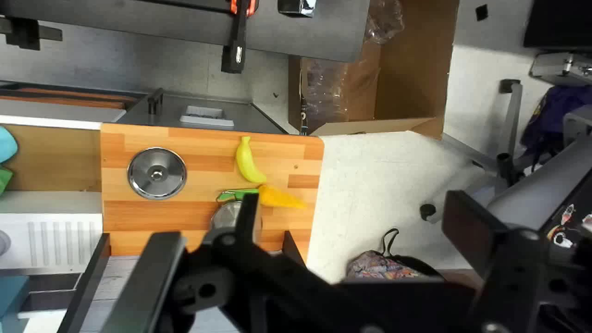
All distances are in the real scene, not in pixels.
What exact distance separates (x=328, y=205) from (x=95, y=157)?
86.6 centimetres

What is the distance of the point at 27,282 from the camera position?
0.57m

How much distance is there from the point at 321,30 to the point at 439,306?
1.883 feet

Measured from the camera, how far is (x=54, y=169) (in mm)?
641

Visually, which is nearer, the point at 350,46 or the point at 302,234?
the point at 350,46

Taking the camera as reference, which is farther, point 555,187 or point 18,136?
point 555,187

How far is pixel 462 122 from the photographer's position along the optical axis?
4.563 feet

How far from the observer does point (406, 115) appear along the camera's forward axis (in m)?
1.06

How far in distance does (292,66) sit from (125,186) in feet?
2.16

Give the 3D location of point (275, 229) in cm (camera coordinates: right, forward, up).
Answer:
(-4.1, 68.3, -12.5)

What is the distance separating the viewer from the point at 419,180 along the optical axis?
140.2 centimetres

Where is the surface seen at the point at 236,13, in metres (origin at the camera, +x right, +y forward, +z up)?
(-0.094, 0.535, 0.242)

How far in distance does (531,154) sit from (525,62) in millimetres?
381

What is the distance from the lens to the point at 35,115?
54.4 cm

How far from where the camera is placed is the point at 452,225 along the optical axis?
0.15 meters

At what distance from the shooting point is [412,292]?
9.1cm

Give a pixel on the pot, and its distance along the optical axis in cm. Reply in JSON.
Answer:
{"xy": [226, 215], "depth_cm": 62.2}

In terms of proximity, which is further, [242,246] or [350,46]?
[350,46]
